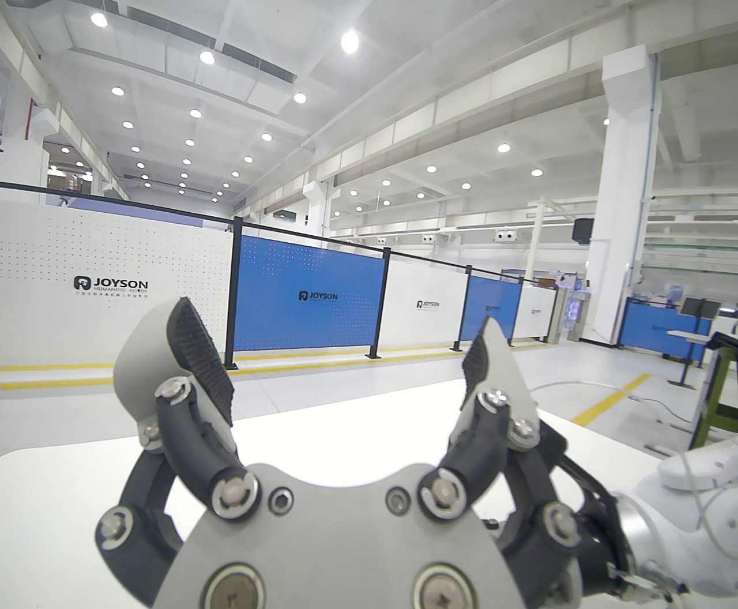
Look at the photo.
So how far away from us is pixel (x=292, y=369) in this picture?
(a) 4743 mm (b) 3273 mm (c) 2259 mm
(c)
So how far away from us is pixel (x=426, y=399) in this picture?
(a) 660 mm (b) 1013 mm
(a)
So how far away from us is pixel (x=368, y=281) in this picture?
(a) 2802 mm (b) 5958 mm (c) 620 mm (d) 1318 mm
(a)
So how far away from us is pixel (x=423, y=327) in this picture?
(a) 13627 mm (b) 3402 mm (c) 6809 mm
(b)
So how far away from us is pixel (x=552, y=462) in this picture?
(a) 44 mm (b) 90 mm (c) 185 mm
(c)
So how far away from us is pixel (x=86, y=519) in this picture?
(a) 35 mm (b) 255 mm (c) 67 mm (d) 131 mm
(b)
